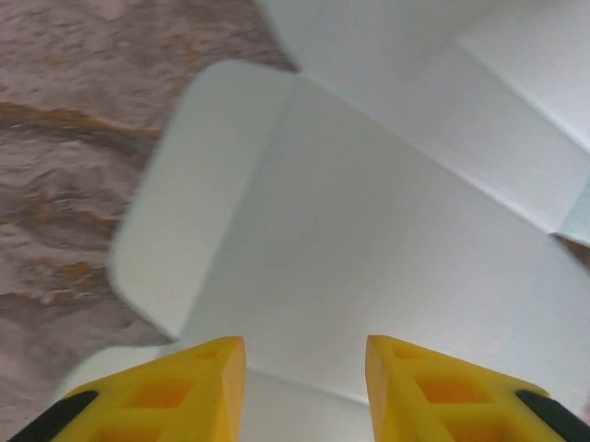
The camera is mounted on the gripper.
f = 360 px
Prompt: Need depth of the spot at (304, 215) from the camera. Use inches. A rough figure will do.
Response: 5 in.

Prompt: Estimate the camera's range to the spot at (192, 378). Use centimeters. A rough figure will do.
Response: 7 cm.

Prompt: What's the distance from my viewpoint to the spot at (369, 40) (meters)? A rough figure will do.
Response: 0.14 m.

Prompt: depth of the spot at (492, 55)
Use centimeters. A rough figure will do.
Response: 15 cm.

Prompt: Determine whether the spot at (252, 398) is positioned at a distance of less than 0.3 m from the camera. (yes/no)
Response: Yes.

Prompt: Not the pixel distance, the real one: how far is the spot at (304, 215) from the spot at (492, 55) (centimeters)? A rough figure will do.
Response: 11 cm.

